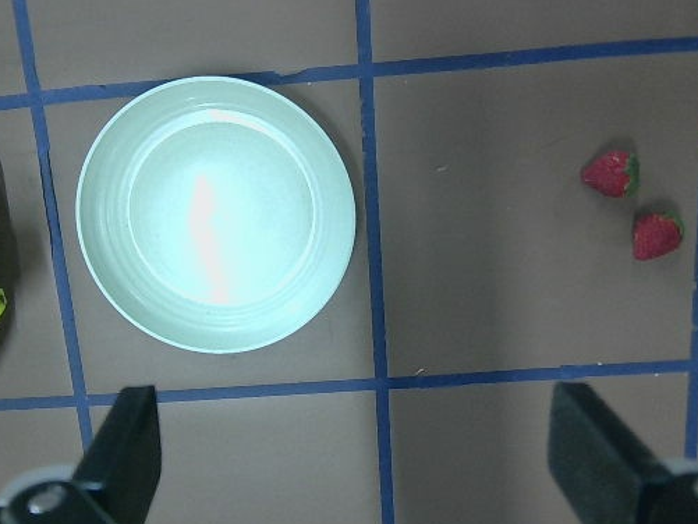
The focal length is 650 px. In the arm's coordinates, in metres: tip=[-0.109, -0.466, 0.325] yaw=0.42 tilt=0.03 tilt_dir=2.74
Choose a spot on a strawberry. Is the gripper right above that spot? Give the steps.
Strawberry: at (612, 173)
Where the gripper would land: (340, 214)
Error right in the picture ≈ 0.185 m
Error up in the picture ≈ 0.026 m
Picture right, in the arm's axes = (cos(yaw), sin(yaw)) = (cos(0.42), sin(0.42)) = (0.913, 0.408)
Picture up, in the arm's axes = (-sin(yaw), cos(yaw)) = (-0.408, 0.913)
Move = error right · picture right + error up · picture up = 0.185 · (0.913, 0.408) + 0.026 · (-0.408, 0.913) = (0.158, 0.099) m
New position = tip + move = (-0.109, -0.466) + (0.158, 0.099) = (0.049, -0.367) m
Distance to move = √(0.158² + 0.099²) = 0.186 m
Lined up (within 0.02 m)? 0.186 ≥ 0.02, so no
